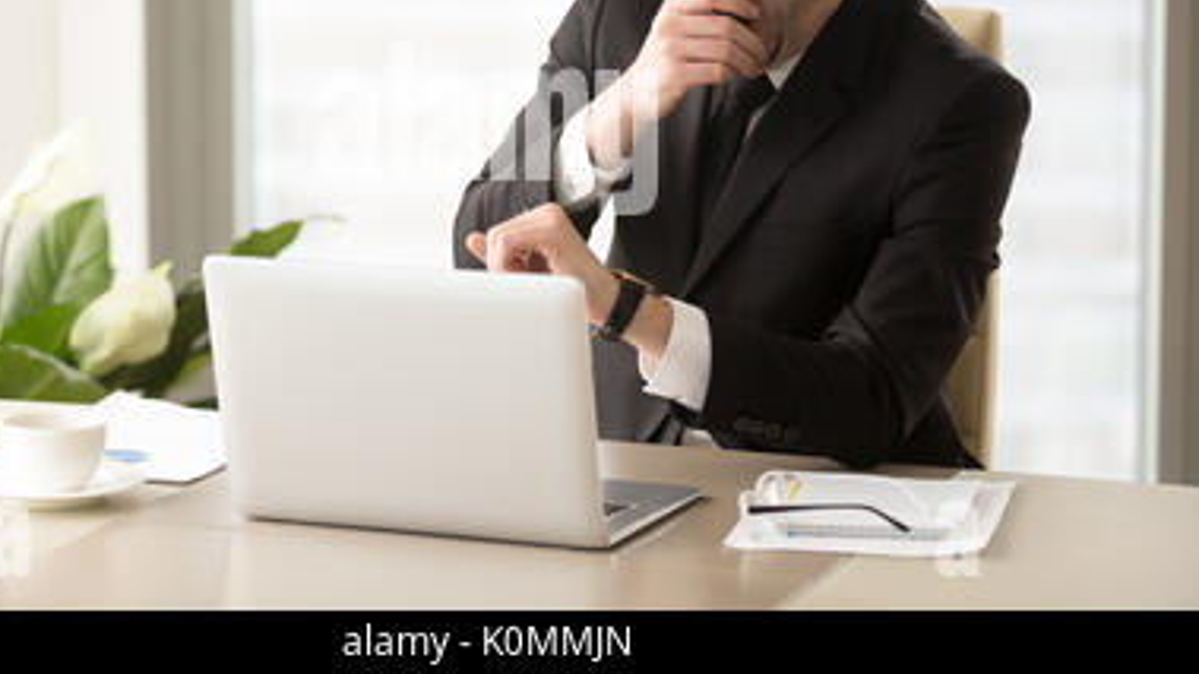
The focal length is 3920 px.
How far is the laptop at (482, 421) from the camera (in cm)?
308.5
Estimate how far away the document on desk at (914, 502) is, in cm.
317.2
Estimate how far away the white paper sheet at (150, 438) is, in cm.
346.5
